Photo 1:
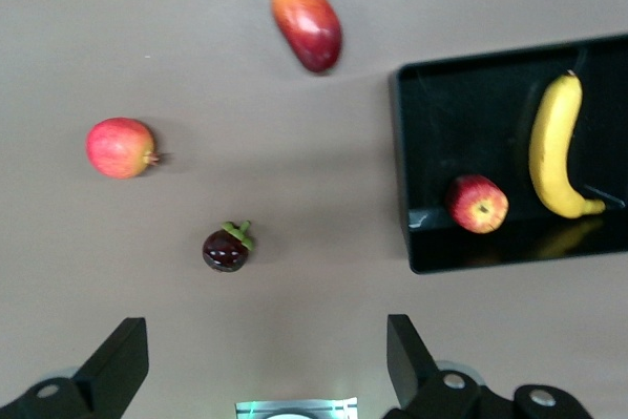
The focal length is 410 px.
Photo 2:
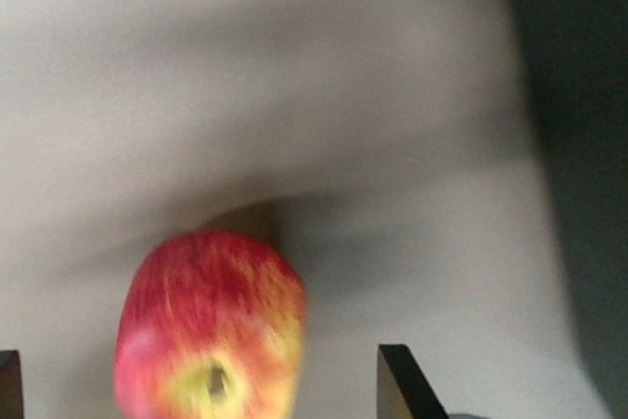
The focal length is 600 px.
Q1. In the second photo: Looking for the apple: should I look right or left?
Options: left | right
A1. left

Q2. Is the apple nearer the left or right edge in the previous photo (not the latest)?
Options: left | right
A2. right

